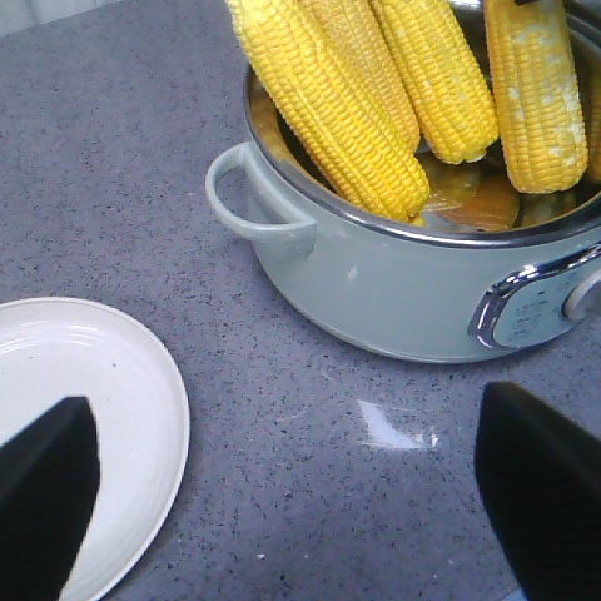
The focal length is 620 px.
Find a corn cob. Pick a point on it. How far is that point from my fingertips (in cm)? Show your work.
Where the fingertips would meet: at (289, 427), depth ≈ 12.0 cm
Corn cob: at (441, 74), depth ≈ 39.9 cm
Ahead = object depth − fingertip depth = 39.9 − 12.0 = 27.9 cm
Right of the fingertips ≈ 9.8 cm
Down from the fingertips ≈ -15.7 cm
Straight-line distance = √(ahead² + right² + down²) = √(27.9² + 9.8² + (-15.7)²) = 33.5 cm
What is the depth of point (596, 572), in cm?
8.1
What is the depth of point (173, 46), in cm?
62.1
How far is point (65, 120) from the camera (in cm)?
55.6
